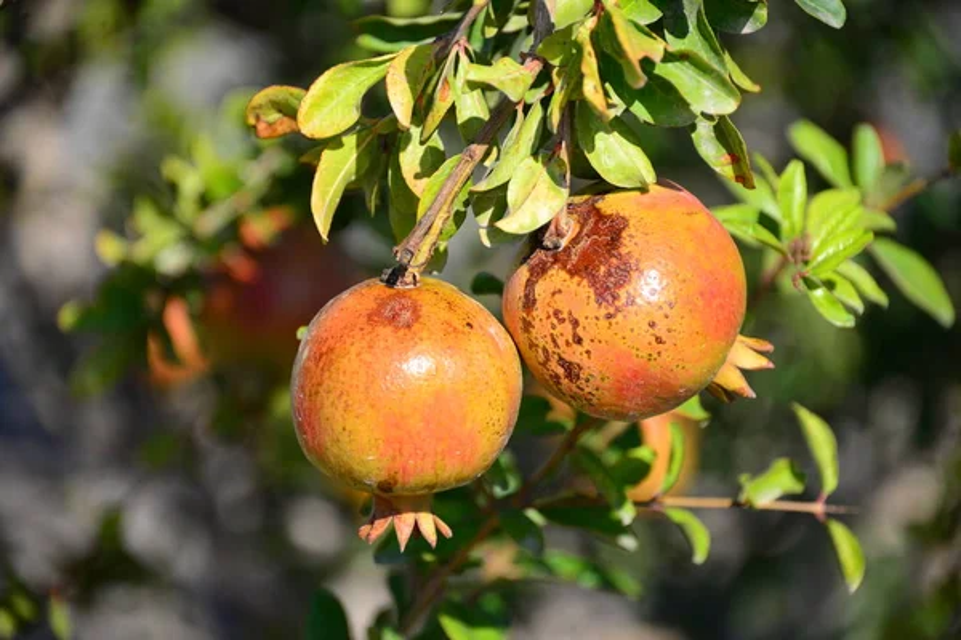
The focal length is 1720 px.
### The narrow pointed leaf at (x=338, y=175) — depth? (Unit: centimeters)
64.2

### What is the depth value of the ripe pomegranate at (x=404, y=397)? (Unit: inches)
21.9

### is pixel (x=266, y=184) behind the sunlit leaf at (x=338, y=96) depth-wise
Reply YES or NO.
YES

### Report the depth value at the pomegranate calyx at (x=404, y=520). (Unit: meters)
0.601

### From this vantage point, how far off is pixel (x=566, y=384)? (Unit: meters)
0.587

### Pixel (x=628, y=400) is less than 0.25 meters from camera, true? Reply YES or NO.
NO

